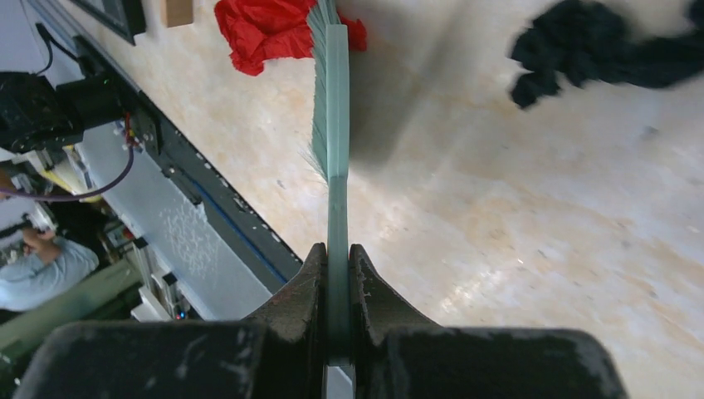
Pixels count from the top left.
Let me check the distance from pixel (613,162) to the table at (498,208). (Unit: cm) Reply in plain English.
About 6.2 cm, straight-line.
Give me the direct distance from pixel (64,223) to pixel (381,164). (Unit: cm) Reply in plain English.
306.9 cm or so.
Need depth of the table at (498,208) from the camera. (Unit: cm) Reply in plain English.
I'd estimate 20.6 cm.
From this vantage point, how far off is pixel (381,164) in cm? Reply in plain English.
Roughly 25.0 cm.
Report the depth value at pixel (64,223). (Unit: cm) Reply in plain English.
Somewhere near 251.5 cm.
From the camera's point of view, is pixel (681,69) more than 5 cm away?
yep
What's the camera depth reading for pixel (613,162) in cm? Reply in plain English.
15.8 cm.
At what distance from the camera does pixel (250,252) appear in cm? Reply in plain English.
Around 46.5 cm.
